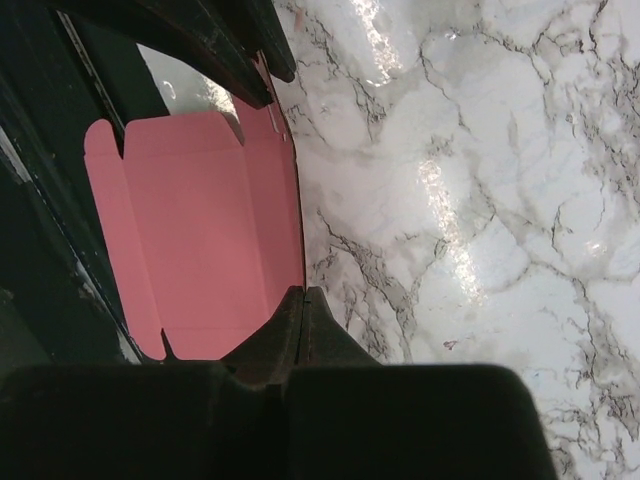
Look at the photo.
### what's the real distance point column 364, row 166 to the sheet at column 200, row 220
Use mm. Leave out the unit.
105

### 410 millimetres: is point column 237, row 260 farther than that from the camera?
no

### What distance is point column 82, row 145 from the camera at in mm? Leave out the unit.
240

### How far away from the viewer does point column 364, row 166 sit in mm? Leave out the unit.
234

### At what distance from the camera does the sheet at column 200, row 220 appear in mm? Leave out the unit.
240

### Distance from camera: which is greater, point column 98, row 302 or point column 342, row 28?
point column 98, row 302

